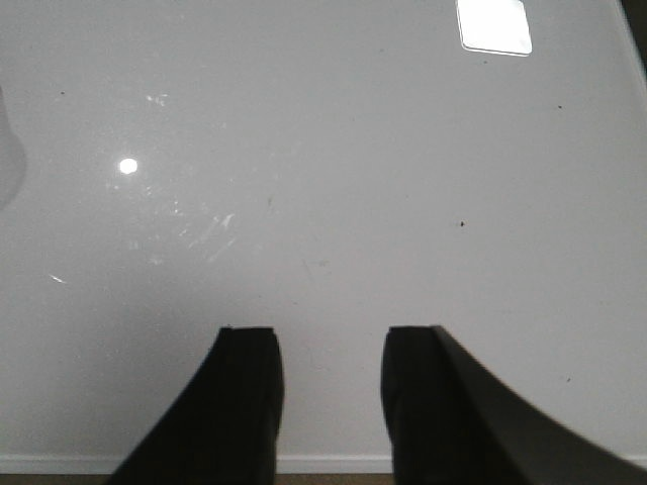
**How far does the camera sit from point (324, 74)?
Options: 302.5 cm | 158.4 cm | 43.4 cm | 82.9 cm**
43.4 cm

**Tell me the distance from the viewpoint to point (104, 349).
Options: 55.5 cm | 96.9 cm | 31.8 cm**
31.8 cm

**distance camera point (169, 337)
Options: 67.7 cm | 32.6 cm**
32.6 cm

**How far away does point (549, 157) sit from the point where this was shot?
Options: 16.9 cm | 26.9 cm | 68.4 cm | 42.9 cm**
42.9 cm

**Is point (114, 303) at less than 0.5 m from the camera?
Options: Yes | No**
Yes

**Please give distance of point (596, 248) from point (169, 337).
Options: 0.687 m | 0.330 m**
0.330 m

